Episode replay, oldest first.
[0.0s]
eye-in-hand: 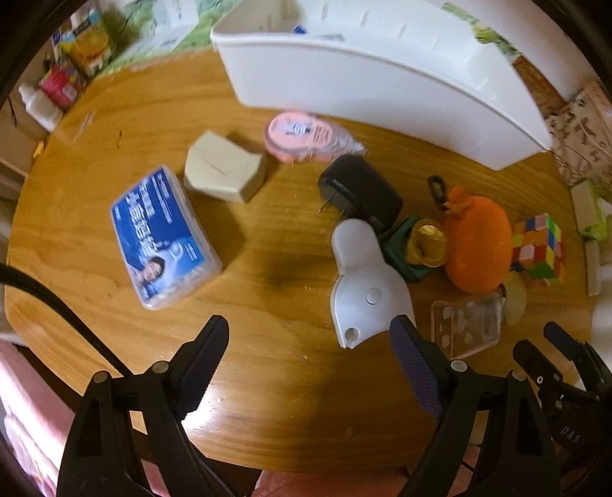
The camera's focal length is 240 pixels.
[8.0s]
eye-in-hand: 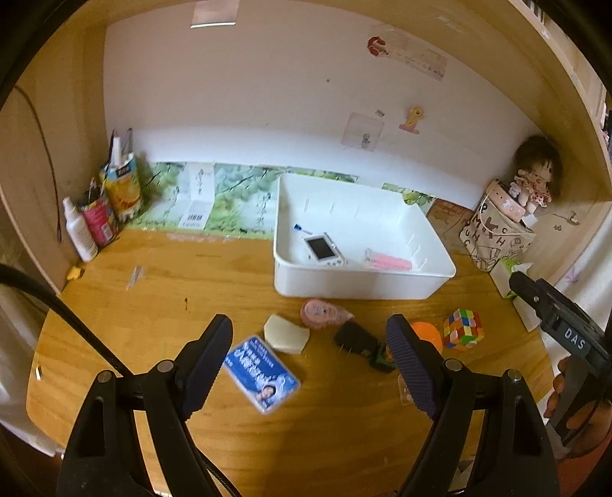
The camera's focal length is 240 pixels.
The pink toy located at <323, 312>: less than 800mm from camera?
yes
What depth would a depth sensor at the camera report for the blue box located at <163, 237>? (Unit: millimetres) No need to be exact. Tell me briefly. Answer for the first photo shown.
I'd estimate 123mm.
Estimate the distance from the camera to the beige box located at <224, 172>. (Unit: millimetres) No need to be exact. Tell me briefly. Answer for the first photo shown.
Depth: 142mm.
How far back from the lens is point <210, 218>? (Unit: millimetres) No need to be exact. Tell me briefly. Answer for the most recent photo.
It's roughly 442mm from the lens.
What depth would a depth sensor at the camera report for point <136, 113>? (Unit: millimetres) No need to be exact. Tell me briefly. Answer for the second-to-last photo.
About 172mm from the camera.
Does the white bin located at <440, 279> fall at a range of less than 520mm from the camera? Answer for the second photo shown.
yes
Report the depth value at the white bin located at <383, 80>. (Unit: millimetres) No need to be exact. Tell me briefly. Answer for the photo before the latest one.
121mm from the camera.
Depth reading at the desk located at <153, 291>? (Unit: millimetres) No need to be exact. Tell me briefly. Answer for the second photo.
307mm or so.
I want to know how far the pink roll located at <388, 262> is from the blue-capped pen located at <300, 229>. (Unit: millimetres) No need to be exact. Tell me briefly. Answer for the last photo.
~183mm
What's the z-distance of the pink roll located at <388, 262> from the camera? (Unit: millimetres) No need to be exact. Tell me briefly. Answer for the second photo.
429mm.
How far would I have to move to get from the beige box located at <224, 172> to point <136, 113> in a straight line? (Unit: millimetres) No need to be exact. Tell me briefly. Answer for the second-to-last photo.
170mm or so.
